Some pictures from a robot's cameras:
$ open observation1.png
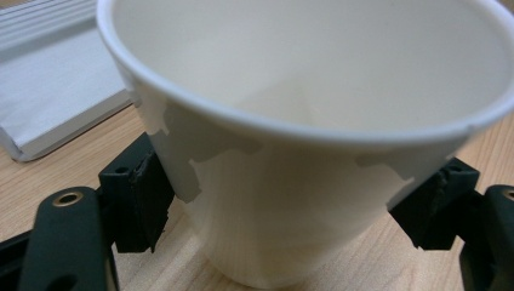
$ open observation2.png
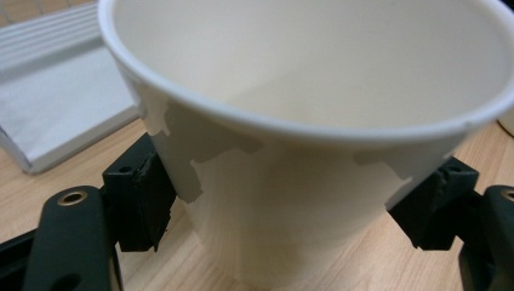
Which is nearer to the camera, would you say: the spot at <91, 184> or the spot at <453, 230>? spot at <453, 230>
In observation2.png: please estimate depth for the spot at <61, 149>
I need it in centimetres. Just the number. 15.7
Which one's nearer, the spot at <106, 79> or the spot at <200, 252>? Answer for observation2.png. spot at <200, 252>
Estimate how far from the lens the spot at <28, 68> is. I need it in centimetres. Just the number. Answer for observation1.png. 16.5
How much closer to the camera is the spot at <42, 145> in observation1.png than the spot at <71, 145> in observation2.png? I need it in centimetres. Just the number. 2.3
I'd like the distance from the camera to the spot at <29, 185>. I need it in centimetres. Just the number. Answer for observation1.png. 13.2
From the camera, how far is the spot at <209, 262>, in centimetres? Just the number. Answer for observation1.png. 11.4
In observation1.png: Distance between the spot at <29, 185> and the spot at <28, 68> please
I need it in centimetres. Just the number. 8.2
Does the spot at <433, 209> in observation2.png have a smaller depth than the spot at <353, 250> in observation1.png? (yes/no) Yes.
